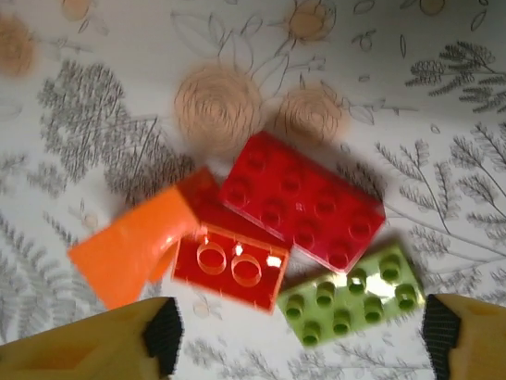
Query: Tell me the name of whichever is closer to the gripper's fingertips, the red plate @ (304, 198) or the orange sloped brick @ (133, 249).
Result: the red plate
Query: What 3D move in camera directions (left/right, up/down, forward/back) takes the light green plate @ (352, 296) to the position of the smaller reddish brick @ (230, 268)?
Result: left 0.05 m; up 0.01 m; back 0.01 m
